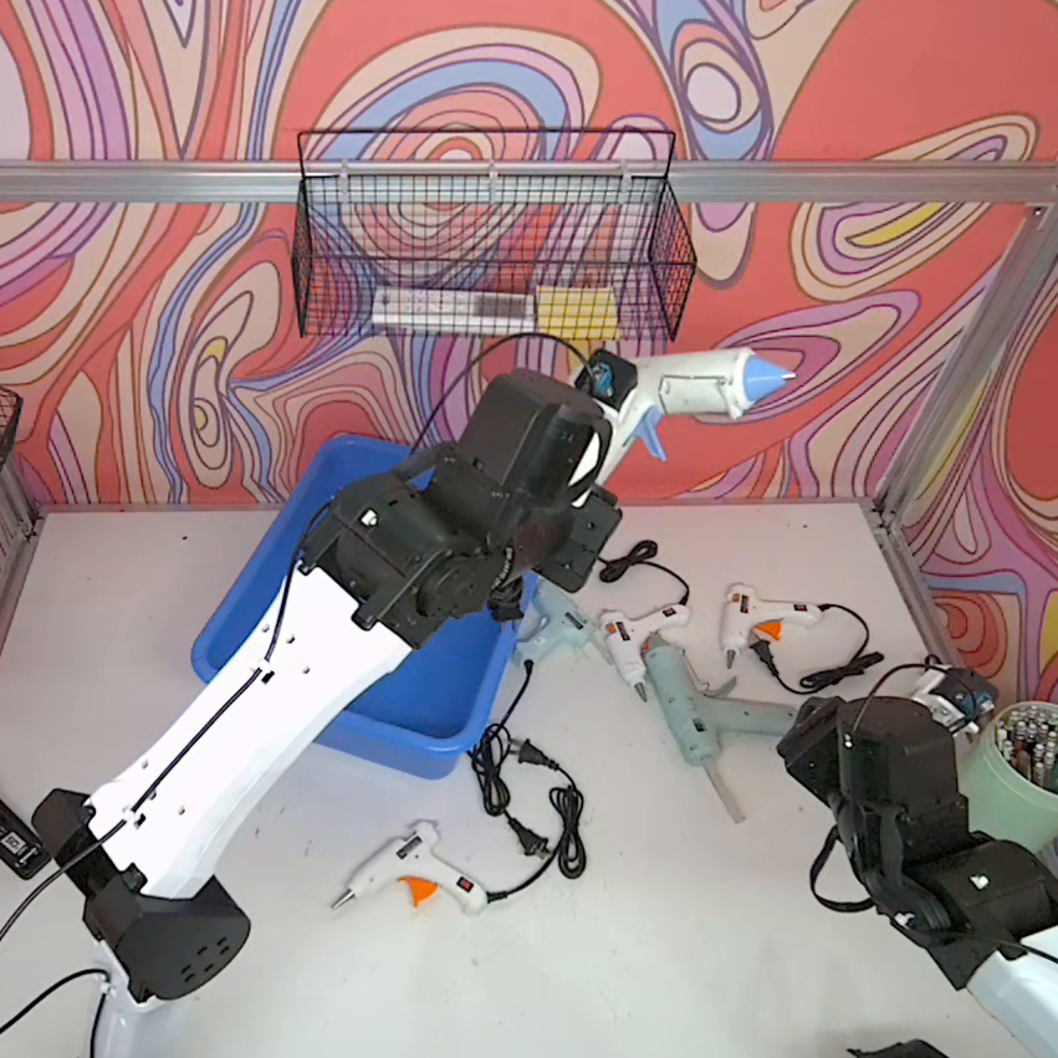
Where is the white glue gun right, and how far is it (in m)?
(811, 639), 1.090 m
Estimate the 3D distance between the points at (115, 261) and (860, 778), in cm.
88.7
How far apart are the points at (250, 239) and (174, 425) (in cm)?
28.3
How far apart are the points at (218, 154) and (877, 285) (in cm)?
73.5
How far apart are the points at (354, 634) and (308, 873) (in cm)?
53.4
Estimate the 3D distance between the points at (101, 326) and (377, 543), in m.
0.751
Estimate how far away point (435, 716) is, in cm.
87.4
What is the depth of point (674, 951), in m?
0.869
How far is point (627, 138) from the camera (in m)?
0.910
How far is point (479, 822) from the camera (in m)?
0.939
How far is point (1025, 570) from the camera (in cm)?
100.1
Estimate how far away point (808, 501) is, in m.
1.273
